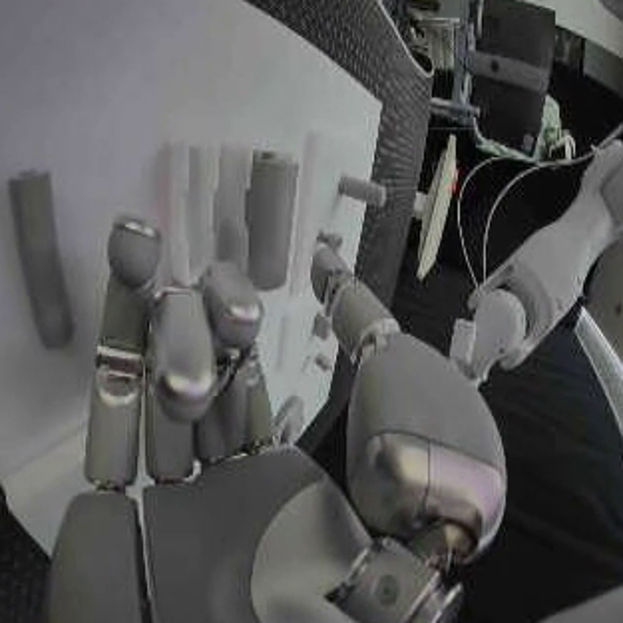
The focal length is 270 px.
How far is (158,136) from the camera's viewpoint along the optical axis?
9.3cm

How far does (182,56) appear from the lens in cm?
8.7

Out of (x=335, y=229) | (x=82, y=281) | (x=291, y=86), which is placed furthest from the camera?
(x=335, y=229)

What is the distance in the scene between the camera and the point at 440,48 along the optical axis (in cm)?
131.7

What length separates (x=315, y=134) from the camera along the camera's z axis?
0.621 ft

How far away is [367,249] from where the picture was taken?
1.337ft

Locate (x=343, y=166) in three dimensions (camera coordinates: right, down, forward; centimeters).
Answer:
(3.3, -11.2, 24.3)

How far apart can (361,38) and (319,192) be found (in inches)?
5.77

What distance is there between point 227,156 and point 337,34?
0.491 feet

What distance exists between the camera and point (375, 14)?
22.1cm

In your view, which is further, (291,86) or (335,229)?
(335,229)

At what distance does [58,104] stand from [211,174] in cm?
7.9

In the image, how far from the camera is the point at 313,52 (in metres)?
0.159

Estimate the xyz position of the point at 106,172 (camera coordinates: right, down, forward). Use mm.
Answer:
(-80, -44, 79)

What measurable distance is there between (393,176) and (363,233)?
13.2 cm

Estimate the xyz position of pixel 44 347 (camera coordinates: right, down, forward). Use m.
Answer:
(-0.109, 0.014, 0.074)

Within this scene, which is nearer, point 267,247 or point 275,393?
point 267,247

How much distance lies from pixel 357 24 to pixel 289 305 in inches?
9.13

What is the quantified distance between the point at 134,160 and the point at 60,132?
0.033 meters

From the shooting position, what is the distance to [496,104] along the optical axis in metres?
0.873

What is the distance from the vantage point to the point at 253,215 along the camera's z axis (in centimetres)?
13.5

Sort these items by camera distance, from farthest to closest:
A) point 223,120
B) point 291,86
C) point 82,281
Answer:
point 291,86
point 223,120
point 82,281

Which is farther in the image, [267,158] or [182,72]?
[267,158]
